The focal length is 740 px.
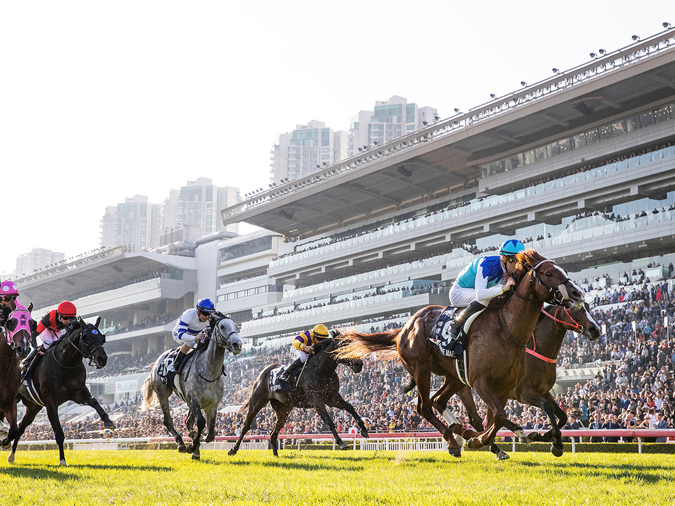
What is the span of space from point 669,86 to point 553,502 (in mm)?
32185

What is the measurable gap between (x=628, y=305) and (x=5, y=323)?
804 inches

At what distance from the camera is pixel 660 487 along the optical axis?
18.7 feet

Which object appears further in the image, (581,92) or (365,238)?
(365,238)

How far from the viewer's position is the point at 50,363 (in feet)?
32.8

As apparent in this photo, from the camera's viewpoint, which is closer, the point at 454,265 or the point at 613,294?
the point at 613,294

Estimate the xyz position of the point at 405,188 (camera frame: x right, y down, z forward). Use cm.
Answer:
(434, -416, 4723)

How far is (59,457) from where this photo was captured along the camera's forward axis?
10.8 m

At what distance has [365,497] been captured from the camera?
539 cm

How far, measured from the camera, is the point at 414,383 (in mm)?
9979

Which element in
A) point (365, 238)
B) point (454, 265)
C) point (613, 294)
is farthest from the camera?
point (365, 238)

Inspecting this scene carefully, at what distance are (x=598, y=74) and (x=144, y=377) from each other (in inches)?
1580

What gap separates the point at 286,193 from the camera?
52805 millimetres

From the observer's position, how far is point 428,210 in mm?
45543

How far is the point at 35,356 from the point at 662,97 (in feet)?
103

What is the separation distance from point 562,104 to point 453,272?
10291 millimetres

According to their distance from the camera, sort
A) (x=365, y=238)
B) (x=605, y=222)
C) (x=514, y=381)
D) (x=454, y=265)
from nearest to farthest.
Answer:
(x=514, y=381) → (x=605, y=222) → (x=454, y=265) → (x=365, y=238)

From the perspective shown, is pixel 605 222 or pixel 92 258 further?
pixel 92 258

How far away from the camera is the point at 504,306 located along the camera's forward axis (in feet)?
26.2

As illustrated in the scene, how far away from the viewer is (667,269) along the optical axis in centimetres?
2549

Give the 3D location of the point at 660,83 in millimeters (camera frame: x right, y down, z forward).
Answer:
(14319, -7496, 32656)

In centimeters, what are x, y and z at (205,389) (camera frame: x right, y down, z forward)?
(-204, 212, 1142)

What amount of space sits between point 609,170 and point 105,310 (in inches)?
2192
